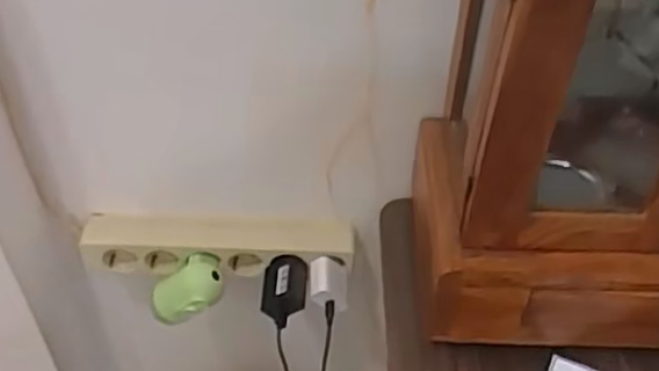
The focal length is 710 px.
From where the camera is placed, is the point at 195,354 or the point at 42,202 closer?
the point at 42,202

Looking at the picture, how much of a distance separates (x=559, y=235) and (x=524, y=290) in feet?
0.169

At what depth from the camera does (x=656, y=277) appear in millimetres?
531

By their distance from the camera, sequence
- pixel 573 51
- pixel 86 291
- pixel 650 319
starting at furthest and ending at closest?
pixel 86 291 > pixel 650 319 > pixel 573 51

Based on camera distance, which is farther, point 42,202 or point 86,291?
point 86,291

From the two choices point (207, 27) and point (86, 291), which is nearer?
point (207, 27)

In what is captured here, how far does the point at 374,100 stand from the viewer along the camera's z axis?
0.680m

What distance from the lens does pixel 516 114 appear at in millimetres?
442

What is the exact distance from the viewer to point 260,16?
59.2 centimetres

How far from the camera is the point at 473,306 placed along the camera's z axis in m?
0.558

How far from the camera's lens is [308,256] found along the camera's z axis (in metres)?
0.750

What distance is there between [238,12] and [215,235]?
269 mm

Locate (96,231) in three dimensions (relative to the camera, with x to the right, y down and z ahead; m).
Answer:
(-0.249, 0.049, 0.756)

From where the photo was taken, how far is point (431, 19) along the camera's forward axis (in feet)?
1.934

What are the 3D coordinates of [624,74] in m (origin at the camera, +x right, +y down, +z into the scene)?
(0.389, -0.146, 0.930)

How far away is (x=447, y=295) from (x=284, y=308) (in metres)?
0.220

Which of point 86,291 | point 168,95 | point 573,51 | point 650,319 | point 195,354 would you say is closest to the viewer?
point 573,51

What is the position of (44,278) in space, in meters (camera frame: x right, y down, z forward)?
(-0.336, 0.110, 0.833)

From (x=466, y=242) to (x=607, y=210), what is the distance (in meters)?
0.103

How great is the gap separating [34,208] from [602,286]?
0.565 metres

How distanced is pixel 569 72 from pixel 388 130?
309mm

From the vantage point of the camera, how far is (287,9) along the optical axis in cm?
58.3

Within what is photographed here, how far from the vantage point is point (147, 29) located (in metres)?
0.618
